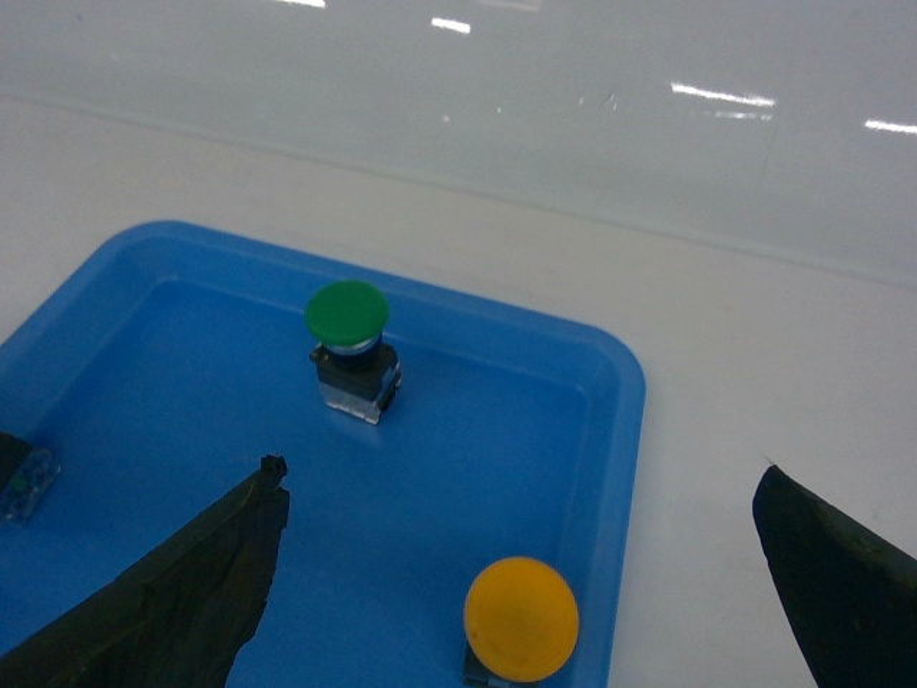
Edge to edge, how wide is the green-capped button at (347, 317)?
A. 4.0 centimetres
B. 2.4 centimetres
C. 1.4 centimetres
A.
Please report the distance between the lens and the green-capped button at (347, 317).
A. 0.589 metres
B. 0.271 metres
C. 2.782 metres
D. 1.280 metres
B.
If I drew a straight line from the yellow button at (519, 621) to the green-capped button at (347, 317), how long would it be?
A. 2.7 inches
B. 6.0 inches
B.
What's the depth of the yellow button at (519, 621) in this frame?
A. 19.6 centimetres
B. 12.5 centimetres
A.
